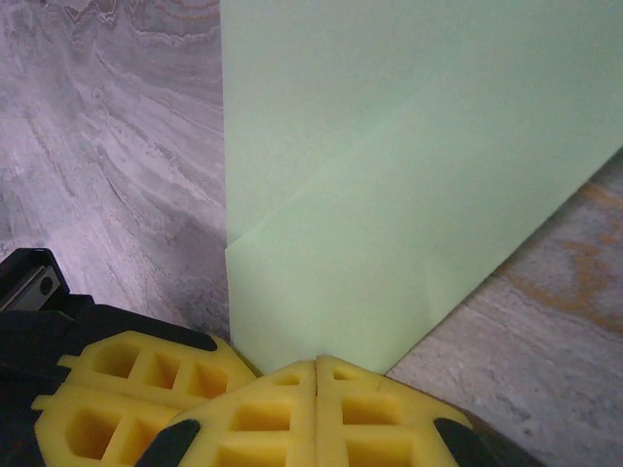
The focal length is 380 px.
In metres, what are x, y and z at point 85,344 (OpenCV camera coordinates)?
(-0.061, 0.030, 0.100)

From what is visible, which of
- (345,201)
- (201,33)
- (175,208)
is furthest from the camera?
(175,208)

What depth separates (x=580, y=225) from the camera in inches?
1.96

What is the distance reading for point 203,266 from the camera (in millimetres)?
131

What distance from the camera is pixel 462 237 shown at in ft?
0.20

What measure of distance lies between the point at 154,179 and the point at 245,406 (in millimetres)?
105

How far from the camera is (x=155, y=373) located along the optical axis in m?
0.10

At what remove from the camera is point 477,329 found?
0.208 feet

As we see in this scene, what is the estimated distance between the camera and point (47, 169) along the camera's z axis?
291mm

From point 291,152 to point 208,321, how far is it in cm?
8.0

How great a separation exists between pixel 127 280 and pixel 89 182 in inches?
2.46

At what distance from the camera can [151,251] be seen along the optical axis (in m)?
0.17

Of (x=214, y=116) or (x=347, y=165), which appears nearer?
(x=347, y=165)

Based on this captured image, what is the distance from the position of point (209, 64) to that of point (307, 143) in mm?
44

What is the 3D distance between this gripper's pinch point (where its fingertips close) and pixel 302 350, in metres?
0.008

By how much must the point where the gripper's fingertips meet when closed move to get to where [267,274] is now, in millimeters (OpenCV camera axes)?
(-13, -25, 7)

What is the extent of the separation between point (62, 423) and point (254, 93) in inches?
3.41

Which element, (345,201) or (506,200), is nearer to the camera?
(506,200)

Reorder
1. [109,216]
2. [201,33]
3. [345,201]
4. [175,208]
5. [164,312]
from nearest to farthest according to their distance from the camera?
[345,201]
[201,33]
[175,208]
[164,312]
[109,216]

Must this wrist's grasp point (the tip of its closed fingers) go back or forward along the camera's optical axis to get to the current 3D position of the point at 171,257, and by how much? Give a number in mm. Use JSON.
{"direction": "forward", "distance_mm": 57}

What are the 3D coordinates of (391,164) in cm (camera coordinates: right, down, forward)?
(1.4, -1.2, 6.7)

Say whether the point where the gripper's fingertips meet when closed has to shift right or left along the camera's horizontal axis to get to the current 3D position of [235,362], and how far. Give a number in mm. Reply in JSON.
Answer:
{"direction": "left", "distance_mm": 24}

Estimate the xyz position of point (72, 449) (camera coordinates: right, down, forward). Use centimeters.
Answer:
(-5.2, 4.7, 8.1)

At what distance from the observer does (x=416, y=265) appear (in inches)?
2.66

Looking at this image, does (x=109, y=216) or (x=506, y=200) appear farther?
(x=109, y=216)

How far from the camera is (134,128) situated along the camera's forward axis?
150 millimetres

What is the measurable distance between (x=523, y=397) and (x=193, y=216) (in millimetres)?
107
